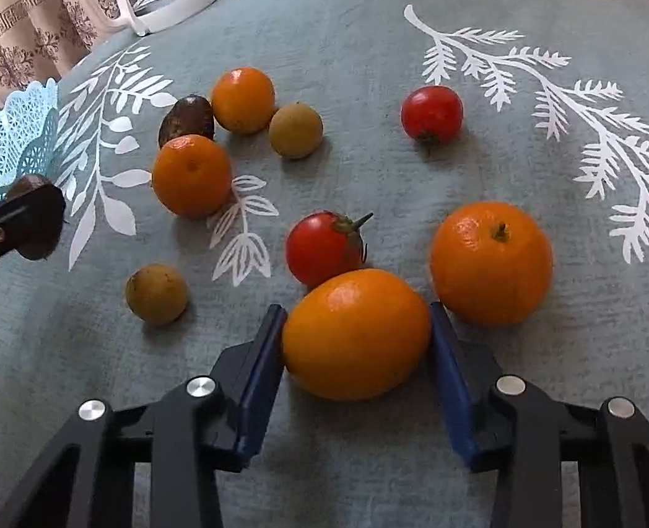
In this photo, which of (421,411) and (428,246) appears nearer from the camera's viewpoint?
(421,411)

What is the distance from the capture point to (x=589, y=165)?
13.7 centimetres

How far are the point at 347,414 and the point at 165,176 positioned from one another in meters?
0.127

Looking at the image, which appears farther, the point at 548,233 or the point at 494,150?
the point at 494,150

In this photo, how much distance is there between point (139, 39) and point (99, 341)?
0.428m

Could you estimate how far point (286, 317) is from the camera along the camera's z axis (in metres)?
0.118

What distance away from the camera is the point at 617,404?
6.1 centimetres

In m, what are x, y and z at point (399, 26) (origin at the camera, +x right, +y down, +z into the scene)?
(0.051, -0.167, 0.228)

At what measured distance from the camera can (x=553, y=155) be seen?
143 millimetres

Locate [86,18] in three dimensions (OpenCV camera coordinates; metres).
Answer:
(-0.509, -0.475, 0.549)

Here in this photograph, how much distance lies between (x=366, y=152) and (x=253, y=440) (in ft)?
0.458

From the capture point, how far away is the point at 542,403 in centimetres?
6.7

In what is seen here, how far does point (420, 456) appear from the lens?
0.339ft

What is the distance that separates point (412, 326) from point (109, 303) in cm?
14.8

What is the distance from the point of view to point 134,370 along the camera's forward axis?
14.4 centimetres

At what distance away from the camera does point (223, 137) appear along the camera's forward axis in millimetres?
213

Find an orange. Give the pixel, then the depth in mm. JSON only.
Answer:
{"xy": [358, 334], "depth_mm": 97}

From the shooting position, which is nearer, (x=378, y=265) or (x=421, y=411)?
(x=421, y=411)
